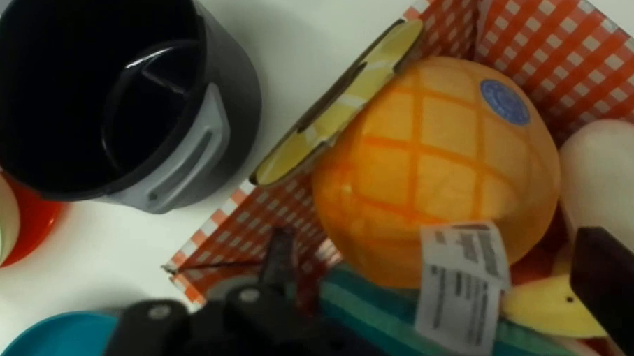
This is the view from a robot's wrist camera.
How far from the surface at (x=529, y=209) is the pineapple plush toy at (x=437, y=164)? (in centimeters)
I get 3.4 centimeters.

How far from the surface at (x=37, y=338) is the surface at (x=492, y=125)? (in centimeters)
I get 26.3 centimeters.

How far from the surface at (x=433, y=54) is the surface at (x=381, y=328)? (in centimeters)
I get 11.6 centimeters.

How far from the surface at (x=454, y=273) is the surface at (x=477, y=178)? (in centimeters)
I get 4.3 centimeters.

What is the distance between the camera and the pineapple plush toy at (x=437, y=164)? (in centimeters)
I'd say 14.6 centimeters.

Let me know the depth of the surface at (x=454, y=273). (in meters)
0.110 meters.

